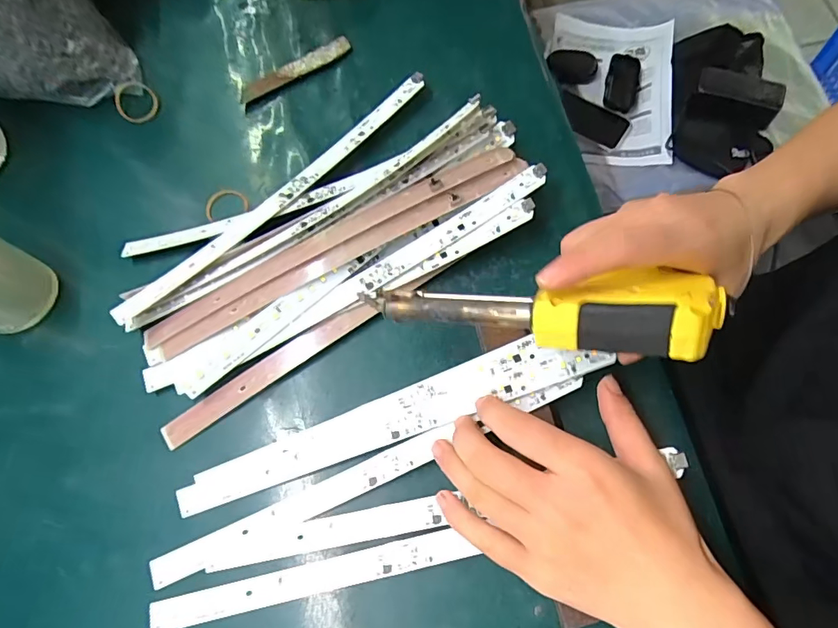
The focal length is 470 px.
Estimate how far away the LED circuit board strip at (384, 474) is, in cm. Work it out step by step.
Edges: (153, 586), (574, 379)
Physical size ~ 28.8 cm
Size in the image = sqrt((574 - 153)**2 + (586 - 379)**2) = 469 px
Distance from the camera = focal length * physical size / size in the image = 470 * 28.8 / 469 = 28.9 cm
